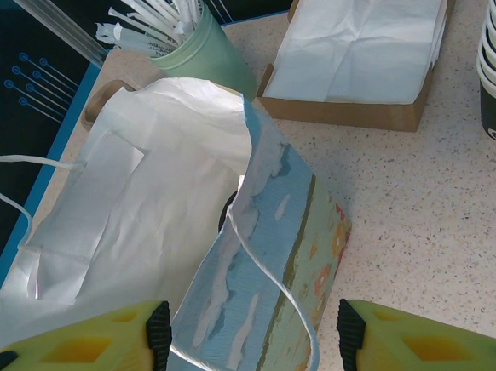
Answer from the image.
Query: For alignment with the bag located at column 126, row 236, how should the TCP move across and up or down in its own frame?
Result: 11 centimeters to the left and 9 centimeters down.
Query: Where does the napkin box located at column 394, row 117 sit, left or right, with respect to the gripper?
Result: Right.
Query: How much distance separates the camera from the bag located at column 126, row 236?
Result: Approximately 29 centimeters.
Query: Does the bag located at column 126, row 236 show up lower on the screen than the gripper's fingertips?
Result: No.
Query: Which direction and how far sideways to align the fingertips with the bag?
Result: 11 centimeters to the left.
